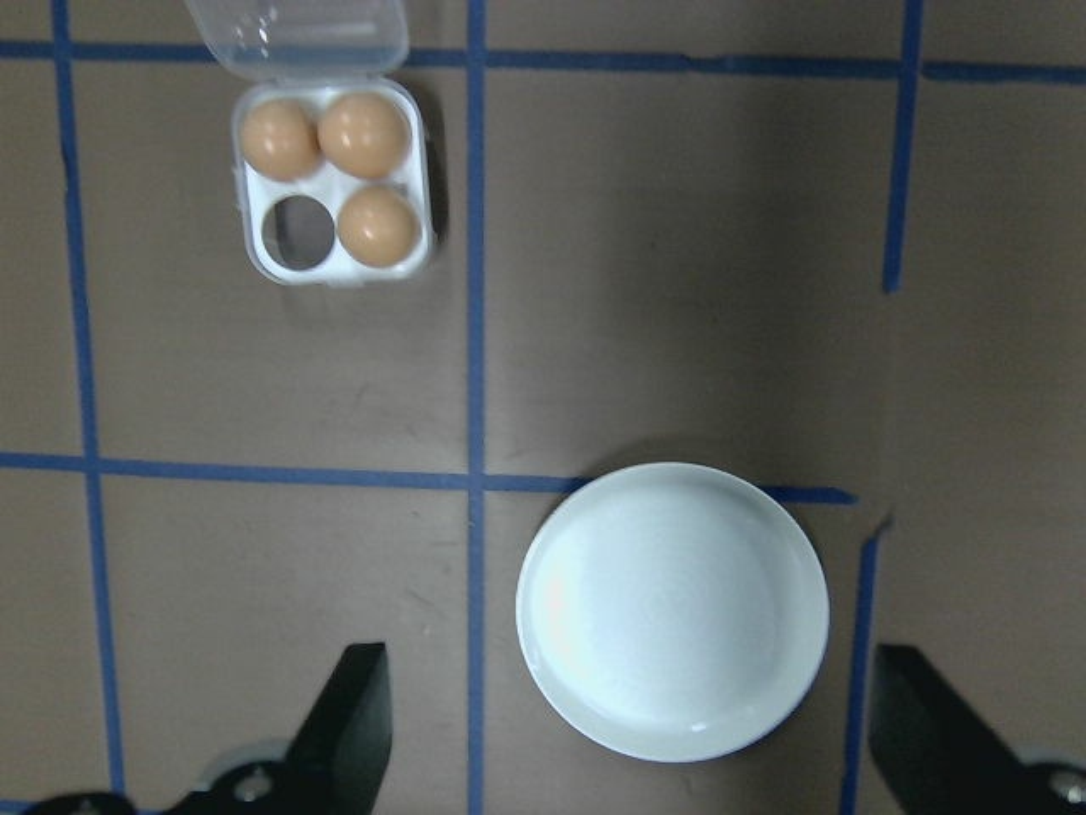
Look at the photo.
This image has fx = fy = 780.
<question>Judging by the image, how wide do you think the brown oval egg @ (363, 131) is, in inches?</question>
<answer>approximately 1.8 inches</answer>
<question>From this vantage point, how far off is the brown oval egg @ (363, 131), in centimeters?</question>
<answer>approximately 39.5 centimeters</answer>
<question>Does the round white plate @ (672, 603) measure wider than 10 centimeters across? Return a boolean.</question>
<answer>true</answer>
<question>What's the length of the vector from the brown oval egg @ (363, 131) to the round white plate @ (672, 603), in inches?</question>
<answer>approximately 12.5 inches</answer>
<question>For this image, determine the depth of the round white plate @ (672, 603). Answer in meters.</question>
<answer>approximately 0.475 meters</answer>
